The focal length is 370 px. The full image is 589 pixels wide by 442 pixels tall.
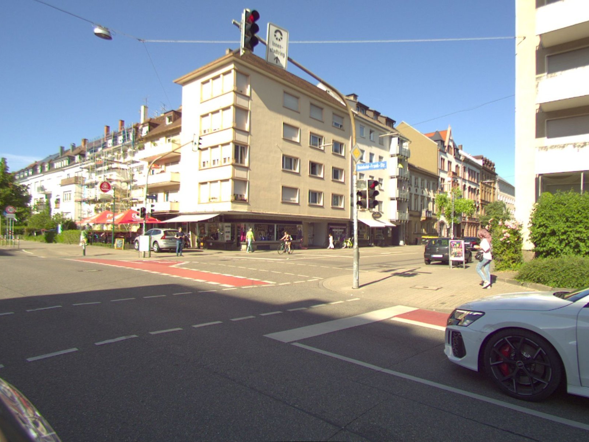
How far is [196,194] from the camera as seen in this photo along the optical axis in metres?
31.4

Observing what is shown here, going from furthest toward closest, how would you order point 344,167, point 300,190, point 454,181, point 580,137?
point 454,181 > point 344,167 > point 300,190 > point 580,137

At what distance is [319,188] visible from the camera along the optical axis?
3636 cm

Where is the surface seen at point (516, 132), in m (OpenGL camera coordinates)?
(10.21, 3.95, -16.42)

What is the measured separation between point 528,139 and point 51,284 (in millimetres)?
18604

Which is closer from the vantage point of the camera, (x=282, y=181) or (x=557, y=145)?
(x=557, y=145)

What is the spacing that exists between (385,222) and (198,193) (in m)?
24.5

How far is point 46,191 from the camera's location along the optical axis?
64.6 metres

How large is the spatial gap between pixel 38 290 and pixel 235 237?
2138 cm

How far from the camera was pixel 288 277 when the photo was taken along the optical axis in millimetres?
13511

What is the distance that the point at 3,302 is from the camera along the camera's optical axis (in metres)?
7.53

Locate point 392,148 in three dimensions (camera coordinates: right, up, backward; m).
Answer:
(12.77, 9.07, -47.12)

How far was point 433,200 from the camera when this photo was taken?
58142 millimetres

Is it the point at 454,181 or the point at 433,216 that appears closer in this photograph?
the point at 433,216

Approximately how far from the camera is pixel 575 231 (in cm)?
1108

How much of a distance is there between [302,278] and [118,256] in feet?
51.7

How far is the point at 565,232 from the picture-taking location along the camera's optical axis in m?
11.3

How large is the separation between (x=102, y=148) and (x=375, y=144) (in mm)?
33603

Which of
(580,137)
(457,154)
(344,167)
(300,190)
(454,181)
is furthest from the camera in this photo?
(457,154)

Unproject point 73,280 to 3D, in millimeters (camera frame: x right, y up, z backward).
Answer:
(-6558, -1704, -11214)

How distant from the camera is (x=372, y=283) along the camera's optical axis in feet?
40.0

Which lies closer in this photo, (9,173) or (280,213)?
(280,213)

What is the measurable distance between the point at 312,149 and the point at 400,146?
1935cm
